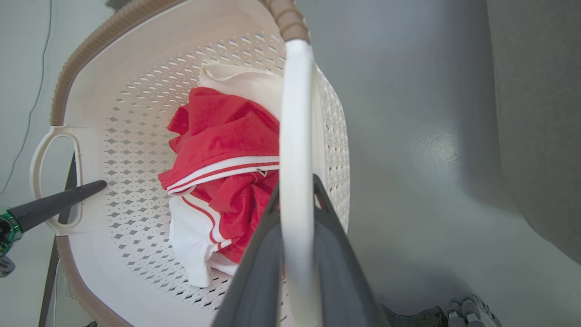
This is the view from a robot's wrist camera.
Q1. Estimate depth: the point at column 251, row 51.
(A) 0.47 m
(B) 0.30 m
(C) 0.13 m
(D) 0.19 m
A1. (D) 0.19 m

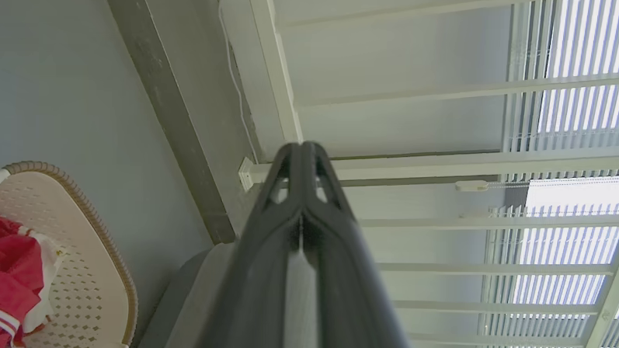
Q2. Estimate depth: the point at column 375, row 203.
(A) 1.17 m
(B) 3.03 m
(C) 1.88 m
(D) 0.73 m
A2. (A) 1.17 m

